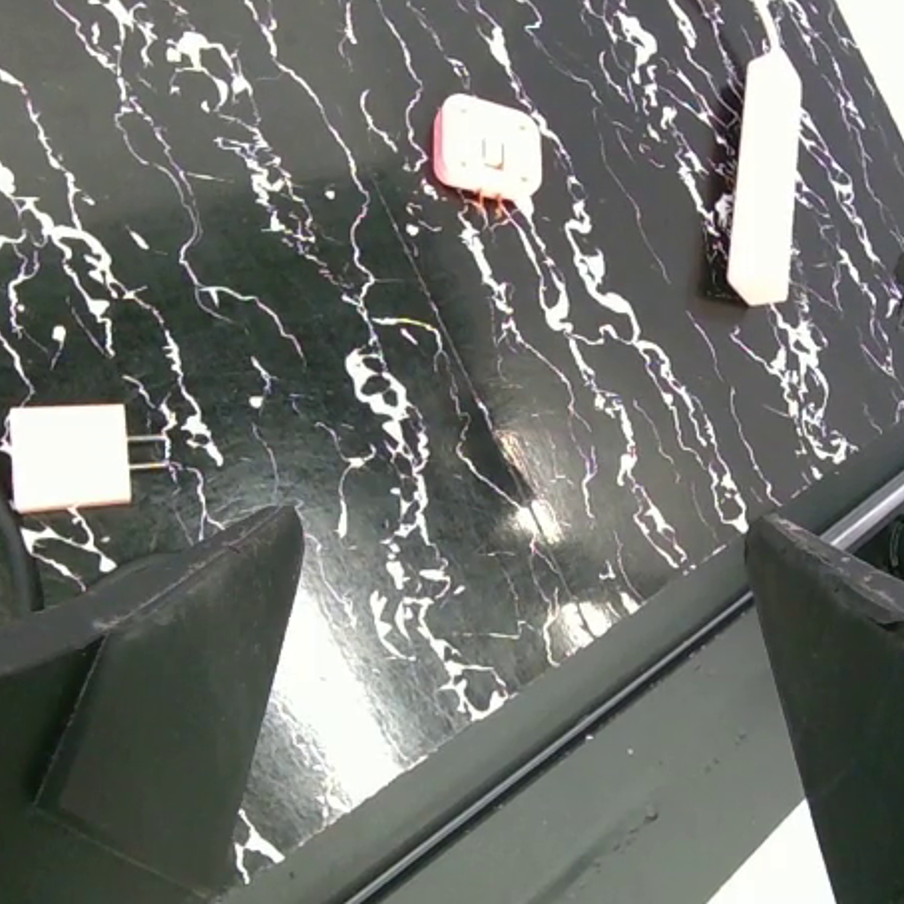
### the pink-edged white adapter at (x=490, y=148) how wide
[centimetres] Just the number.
6.9

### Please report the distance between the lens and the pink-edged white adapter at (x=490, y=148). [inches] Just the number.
18.3

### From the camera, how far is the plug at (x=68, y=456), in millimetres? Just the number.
317

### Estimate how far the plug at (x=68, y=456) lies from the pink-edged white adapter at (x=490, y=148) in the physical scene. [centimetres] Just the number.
28.6

